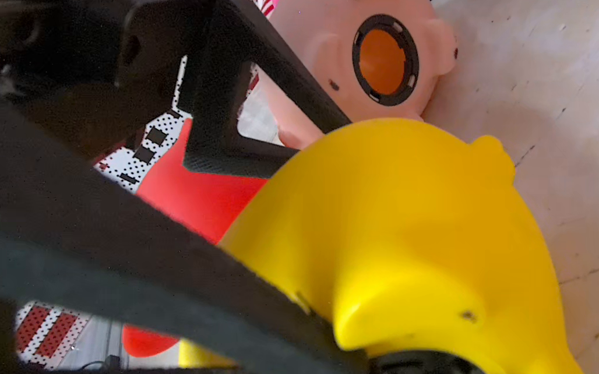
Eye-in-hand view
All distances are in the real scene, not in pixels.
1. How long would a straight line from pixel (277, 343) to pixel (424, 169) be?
0.047 m
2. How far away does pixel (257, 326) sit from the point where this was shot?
0.068 m
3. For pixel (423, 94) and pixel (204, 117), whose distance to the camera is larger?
Pixel (423, 94)
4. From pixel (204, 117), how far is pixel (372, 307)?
0.116 m
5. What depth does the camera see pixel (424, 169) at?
0.088 m
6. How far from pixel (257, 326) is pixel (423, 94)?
0.179 m
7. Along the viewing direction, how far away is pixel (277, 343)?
0.069 m
